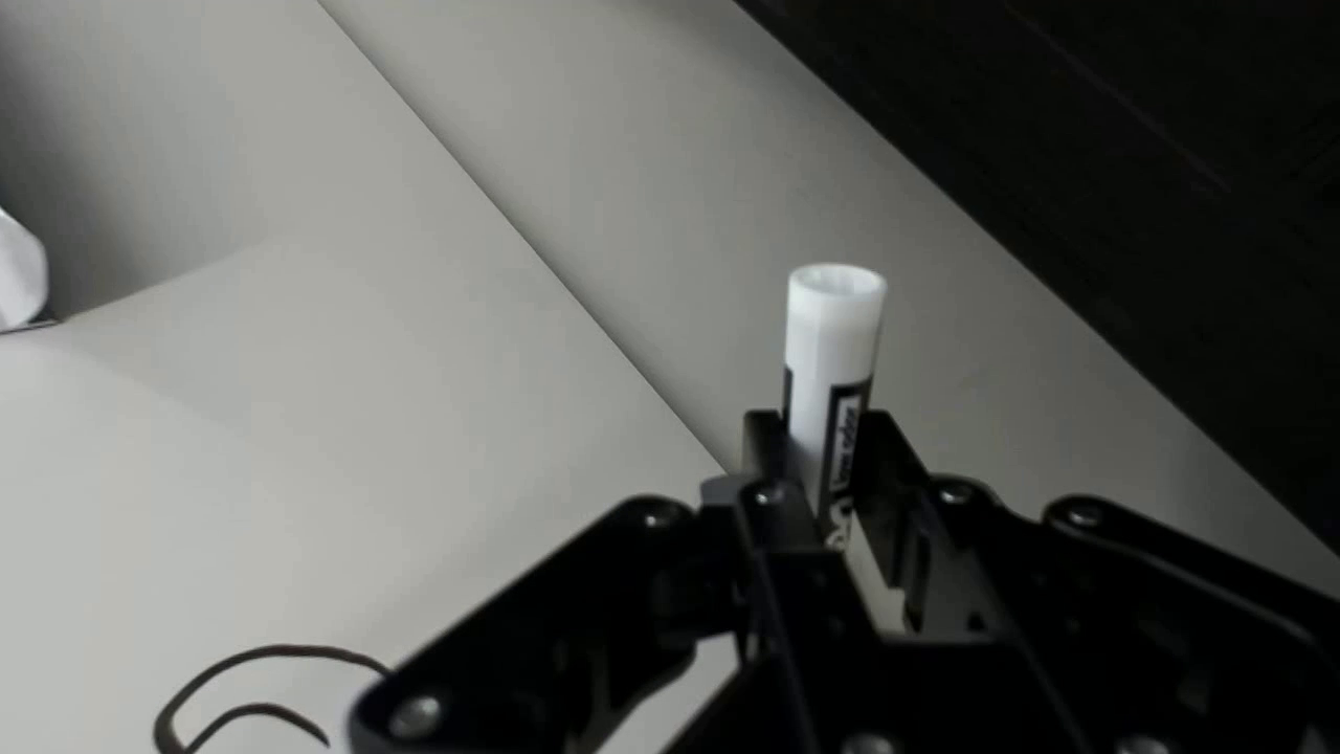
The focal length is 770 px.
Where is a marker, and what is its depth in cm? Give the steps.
Position in the image: (834, 291)
Opposite edges: (784, 397), (864, 409)
Size in the image = sqrt((864 - 784)**2 + (409 - 397)**2) = 81 px
True size ~ 1.6 cm
Distance = focal length * true size / size in the image = 770 * 1.6 / 81 = 15.2 cm
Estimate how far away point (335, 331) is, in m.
0.39
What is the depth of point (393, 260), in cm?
43.7
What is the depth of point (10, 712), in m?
0.24
